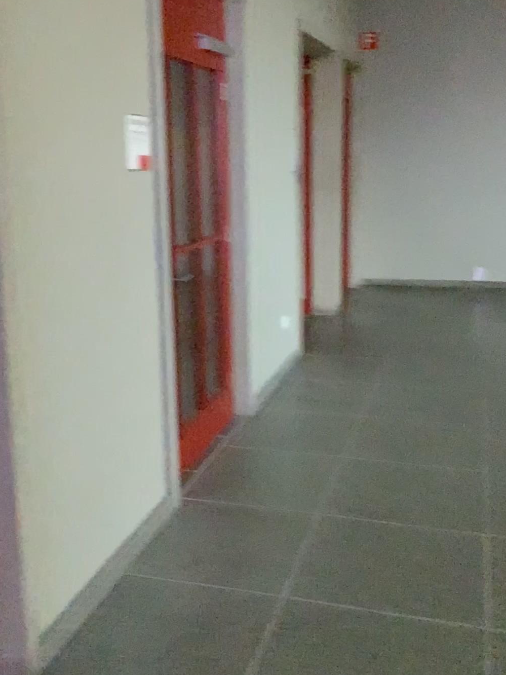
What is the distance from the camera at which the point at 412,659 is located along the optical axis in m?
2.57

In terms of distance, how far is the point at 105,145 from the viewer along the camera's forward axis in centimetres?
282

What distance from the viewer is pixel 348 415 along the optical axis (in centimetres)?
482

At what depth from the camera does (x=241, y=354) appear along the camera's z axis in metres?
4.74

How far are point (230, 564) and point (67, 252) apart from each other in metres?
1.36

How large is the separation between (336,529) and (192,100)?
2119mm

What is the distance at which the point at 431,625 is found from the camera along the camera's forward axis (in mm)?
2741

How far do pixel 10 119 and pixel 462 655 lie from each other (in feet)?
6.92

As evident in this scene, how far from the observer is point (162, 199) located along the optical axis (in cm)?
328

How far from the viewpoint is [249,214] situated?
4.66 meters

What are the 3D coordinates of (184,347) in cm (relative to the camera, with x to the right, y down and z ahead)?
(-33, 5, 393)

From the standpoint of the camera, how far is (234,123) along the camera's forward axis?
435 cm

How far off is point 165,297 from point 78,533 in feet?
3.52

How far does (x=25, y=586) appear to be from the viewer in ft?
8.03

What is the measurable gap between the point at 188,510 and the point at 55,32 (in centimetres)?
209

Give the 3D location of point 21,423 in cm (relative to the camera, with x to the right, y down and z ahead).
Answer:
(-69, 25, 239)

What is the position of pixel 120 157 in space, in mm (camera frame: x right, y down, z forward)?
(-494, -669, 2955)

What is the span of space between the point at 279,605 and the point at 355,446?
63.0 inches
